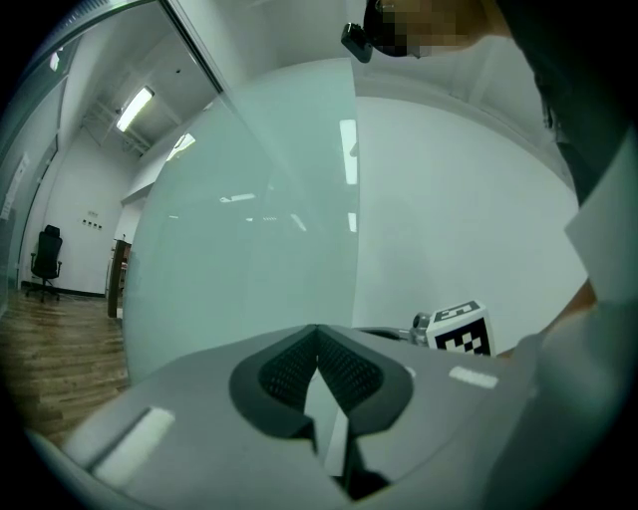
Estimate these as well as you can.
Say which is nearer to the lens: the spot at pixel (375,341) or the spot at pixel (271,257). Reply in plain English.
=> The spot at pixel (375,341) is nearer.
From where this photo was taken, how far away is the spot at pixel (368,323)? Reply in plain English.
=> Looks like 43.5 centimeters.
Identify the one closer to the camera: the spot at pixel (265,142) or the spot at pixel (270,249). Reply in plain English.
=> Going with the spot at pixel (270,249).
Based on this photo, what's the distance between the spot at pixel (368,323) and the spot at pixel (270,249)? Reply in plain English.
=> The distance is about 40.0 centimeters.
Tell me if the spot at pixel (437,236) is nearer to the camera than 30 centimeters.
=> no
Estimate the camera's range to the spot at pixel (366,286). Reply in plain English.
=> 46.6 centimeters, roughly.
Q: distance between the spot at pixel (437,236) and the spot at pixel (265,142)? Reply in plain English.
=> ~83.0 centimeters
